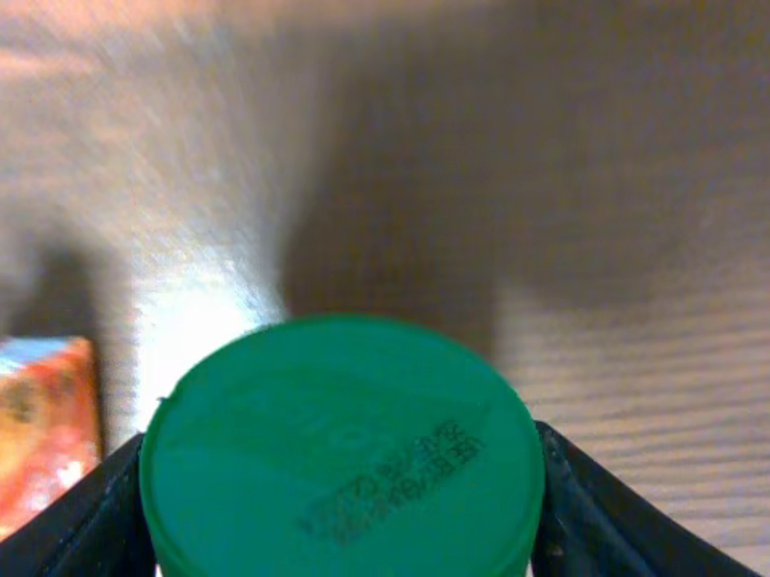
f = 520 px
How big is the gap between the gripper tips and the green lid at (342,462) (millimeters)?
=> 22 millimeters
